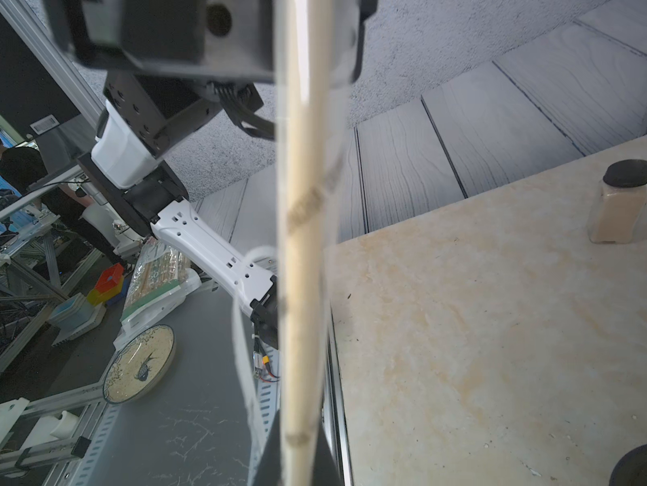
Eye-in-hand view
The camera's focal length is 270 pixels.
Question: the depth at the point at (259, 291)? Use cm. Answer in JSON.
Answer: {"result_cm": 38.5}

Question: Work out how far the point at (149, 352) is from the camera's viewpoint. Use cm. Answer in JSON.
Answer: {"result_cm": 57.2}

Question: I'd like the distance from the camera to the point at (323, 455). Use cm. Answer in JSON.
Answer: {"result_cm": 6.7}

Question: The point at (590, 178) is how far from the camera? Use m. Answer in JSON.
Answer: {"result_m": 0.542}

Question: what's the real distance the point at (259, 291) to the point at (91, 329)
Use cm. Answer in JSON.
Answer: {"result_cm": 233.5}

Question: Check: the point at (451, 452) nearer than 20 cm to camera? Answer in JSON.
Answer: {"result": false}

